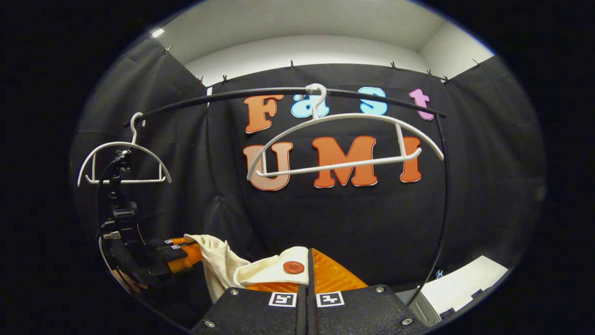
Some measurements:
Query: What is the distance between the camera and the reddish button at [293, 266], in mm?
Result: Approximately 96 millimetres
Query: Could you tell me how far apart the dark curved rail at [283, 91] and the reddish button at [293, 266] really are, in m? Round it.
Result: Approximately 0.35 metres
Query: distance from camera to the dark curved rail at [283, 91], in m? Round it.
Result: Approximately 0.32 metres
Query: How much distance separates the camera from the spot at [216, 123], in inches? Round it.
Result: Approximately 40 inches
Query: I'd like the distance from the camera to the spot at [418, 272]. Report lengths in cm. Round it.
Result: Approximately 71 centimetres
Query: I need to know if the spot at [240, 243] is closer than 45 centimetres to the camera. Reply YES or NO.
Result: NO
